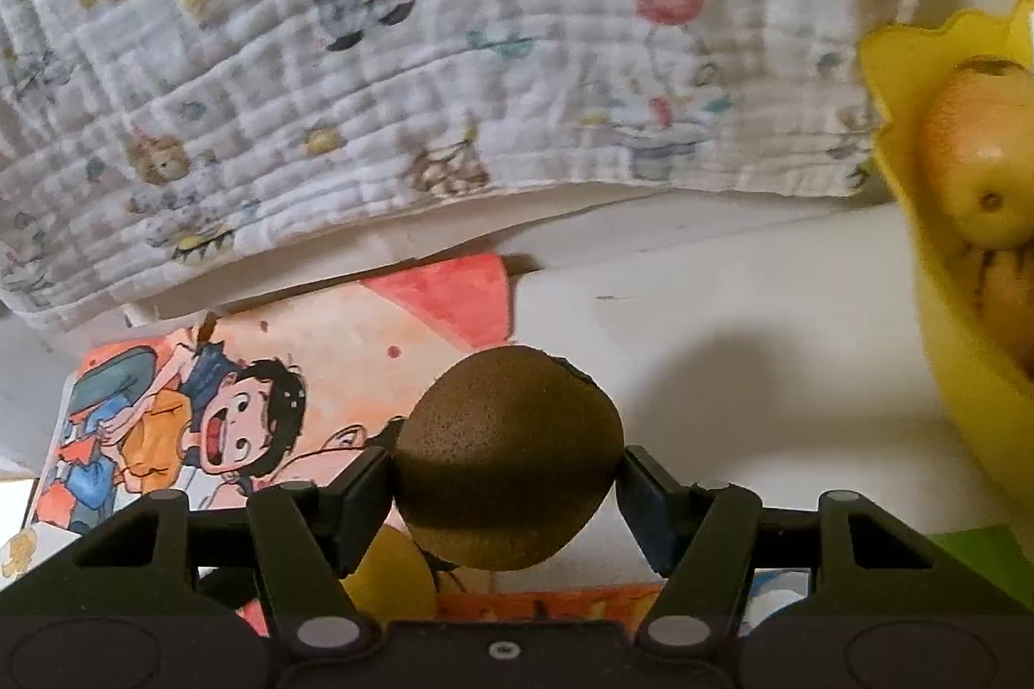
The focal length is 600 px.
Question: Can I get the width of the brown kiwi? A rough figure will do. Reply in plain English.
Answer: Maybe 5 cm.

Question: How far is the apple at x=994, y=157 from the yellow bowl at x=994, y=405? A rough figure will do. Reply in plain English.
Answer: Close to 7 cm.

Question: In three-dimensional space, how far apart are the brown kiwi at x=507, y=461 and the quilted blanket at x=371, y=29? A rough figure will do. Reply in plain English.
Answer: Close to 14 cm.

